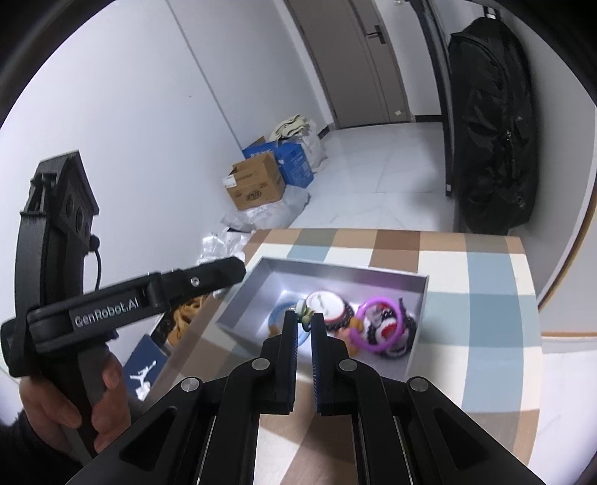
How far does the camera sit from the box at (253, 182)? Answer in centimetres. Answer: 109.4 cm
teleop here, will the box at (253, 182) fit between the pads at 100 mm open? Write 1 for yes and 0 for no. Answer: 0
